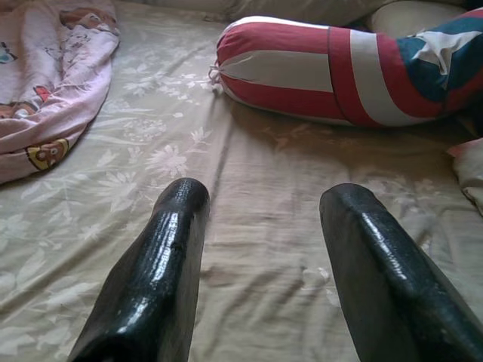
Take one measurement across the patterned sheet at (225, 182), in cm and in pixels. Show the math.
Actual size ≈ 82.9 cm
Edges: (15, 182), (456, 182)
Apparent size = 456 - 15 = 441 px
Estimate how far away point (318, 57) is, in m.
0.62
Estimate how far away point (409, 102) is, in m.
0.64
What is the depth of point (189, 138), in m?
0.63
